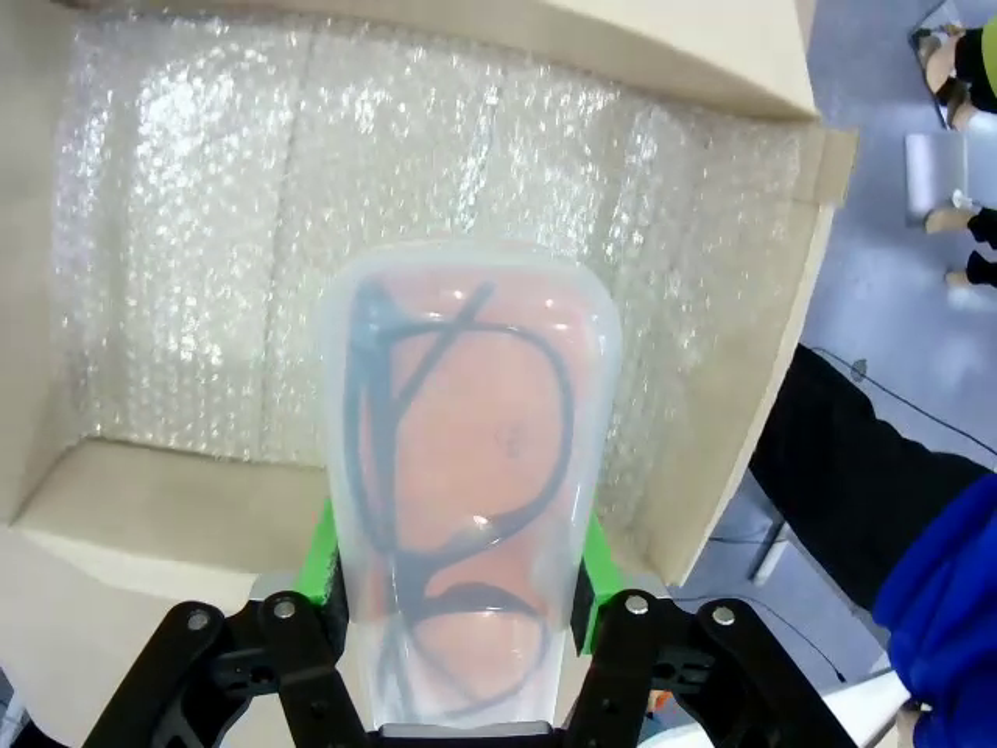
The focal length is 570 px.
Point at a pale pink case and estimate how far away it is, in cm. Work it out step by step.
Location: (463, 469)
Endpoints: (331, 480), (594, 490)
Size in the image = √((594 - 331)² + (490 - 480)²) = 263 px
Physical size ≈ 5.7 cm
Distance from the camera = focal length · physical size / size in the image = 570 · 5.7 / 263 = 12.4 cm
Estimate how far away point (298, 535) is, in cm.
26.5
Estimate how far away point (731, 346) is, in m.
0.26
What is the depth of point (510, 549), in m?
0.12
